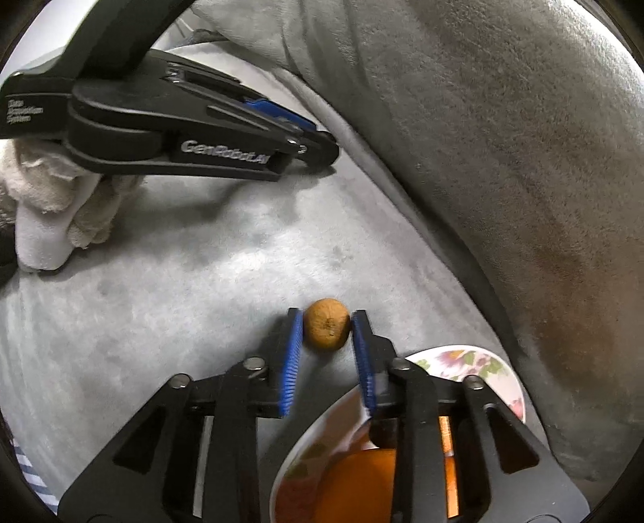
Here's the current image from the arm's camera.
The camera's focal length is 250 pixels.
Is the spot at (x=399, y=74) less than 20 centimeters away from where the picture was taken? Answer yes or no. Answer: yes
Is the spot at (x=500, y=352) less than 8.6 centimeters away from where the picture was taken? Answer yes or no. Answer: no
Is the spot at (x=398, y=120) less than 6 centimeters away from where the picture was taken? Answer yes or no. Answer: no
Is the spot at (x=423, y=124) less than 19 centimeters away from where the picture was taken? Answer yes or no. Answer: yes
